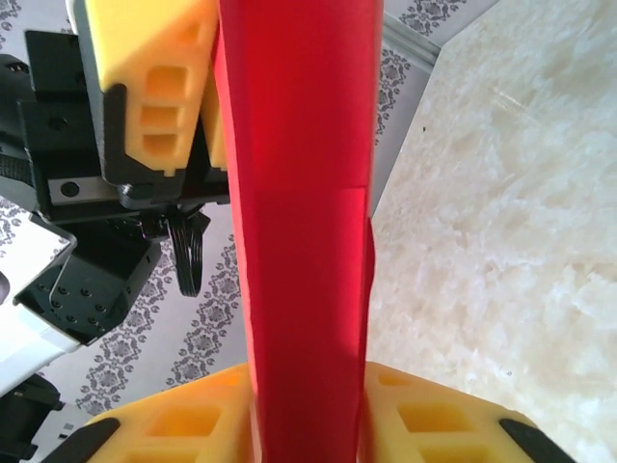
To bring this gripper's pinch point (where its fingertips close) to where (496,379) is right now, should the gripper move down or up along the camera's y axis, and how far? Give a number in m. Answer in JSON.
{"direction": "down", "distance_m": 0.086}

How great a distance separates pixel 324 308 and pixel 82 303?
0.752ft

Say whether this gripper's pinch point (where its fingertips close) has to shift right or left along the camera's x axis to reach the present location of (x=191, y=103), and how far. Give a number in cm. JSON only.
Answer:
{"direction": "left", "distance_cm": 2.9}

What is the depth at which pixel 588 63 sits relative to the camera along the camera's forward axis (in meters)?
0.368

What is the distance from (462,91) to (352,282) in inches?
24.82

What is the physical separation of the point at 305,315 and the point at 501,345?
0.321 metres

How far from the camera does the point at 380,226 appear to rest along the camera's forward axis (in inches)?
26.41

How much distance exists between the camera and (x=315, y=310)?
0.066m

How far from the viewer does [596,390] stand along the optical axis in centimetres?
24.4

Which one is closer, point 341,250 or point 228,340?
point 341,250

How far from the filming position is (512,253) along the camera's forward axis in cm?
35.9

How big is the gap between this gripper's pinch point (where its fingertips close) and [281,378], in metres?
0.026

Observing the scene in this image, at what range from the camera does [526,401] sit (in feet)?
0.931

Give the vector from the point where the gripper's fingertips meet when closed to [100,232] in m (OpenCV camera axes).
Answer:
(-0.132, -0.037, 0.144)

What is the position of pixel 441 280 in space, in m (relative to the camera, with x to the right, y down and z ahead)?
(0.156, 0.053, 0.446)

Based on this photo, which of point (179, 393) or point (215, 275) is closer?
point (179, 393)

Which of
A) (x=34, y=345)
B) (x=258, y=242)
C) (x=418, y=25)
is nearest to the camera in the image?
(x=258, y=242)

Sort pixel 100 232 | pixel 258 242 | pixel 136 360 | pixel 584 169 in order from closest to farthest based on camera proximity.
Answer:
pixel 258 242 → pixel 100 232 → pixel 584 169 → pixel 136 360

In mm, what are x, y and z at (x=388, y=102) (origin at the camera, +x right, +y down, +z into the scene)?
(160, -269, 766)

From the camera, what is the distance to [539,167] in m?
0.372

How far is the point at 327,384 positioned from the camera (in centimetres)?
7.0

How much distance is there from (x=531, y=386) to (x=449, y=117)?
1.439 feet

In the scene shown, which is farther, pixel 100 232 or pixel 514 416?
pixel 100 232

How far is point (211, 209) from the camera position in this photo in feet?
2.178

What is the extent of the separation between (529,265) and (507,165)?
0.452ft

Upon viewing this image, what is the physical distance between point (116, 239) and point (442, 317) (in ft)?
1.092

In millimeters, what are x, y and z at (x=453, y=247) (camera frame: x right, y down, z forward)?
(172, 14, 449)
